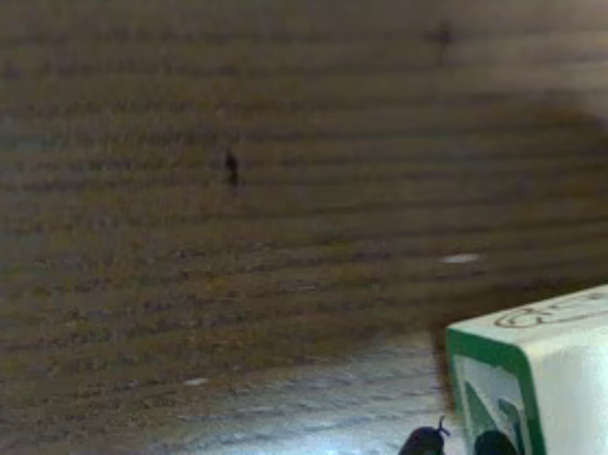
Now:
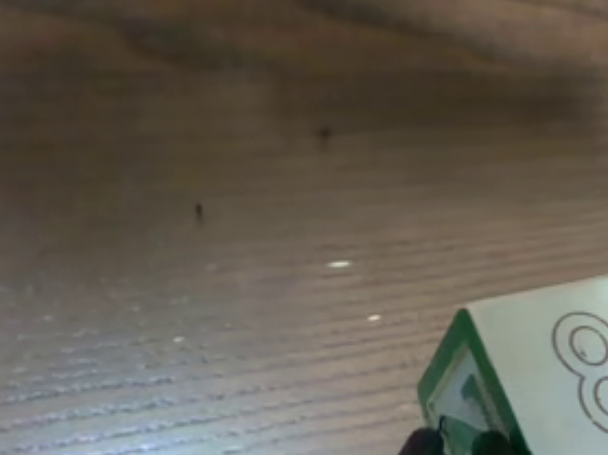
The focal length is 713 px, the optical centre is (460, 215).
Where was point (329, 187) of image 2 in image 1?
[446, 127]
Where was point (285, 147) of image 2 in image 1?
[377, 58]
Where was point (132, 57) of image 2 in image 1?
out of view
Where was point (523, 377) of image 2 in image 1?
moved
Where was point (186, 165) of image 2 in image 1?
[210, 84]
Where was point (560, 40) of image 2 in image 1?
out of view
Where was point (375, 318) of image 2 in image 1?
hidden
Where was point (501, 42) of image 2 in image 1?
out of view
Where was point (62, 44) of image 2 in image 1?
out of view
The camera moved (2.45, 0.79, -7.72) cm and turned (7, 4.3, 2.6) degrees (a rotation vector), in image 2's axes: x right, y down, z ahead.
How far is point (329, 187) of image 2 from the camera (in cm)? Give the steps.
In image 1: (446, 127)
Lens distortion: small
With the camera's turn undone = (446, 127) rotated by (-7, -4.3, -2.6) degrees = (391, 216)
Parallax in x = 391 - 329 = 62 px
Pixels from centre = 391 - 460 = -69 px
Depth = (focal length × move right - pixels from centre × move ahead) / parallax = (713 × 2.45 - (-69) × (-7.72)) / 62 = (1746.85 - 532.68) / 62 = 1214.17 / 62 = 19.6 cm
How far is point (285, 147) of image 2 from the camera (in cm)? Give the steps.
In image 1: (377, 58)
Lens distortion: small
With the camera's turn undone = (377, 58) rotated by (-7, -4.3, -2.6) degrees = (319, 151)
Parallax in x = 319 - 285 = 34 px
Pixels from centre = 319 - 460 = -141 px
Depth = (focal length × move right - pixels from centre × move ahead) / parallax = (713 × 2.45 - (-141) × (-7.72)) / 34 = (1746.85 - 1088.52) / 34 = 658.33 / 34 = 19.4 cm
